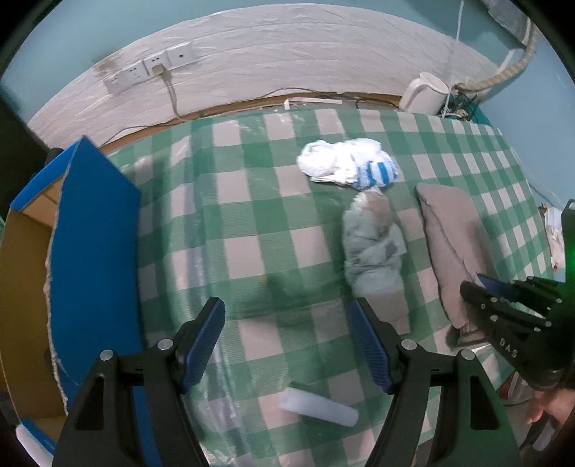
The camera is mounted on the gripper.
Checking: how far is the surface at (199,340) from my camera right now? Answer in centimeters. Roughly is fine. ~8 centimeters
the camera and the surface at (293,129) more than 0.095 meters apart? Yes
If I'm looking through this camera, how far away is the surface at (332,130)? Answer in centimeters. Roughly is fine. ~23 centimeters
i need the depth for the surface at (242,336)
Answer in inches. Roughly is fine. ~6 inches
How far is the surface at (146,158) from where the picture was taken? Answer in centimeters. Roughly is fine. ~23 centimeters
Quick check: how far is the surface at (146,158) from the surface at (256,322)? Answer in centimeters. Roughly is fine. ~24 centimeters
